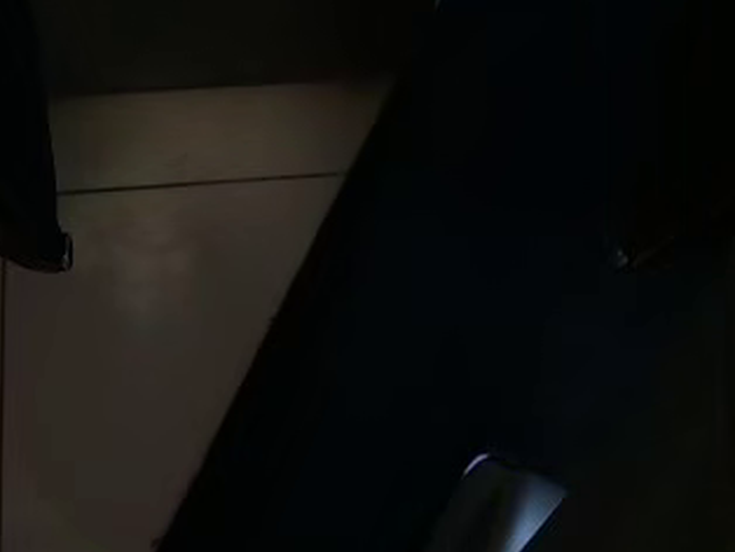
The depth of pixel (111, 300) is sixty-seven centimetres.
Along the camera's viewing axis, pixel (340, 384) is sixty-five centimetres out.
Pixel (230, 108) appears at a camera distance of seventy-seven centimetres.
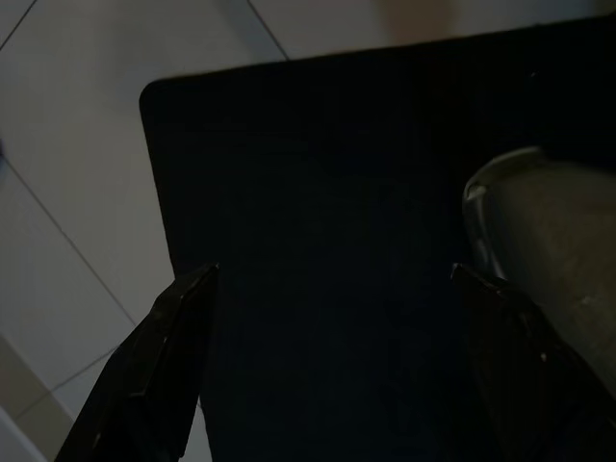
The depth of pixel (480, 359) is nine centimetres.
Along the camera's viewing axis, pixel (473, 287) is ten centimetres out.
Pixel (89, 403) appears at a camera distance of seven centimetres.
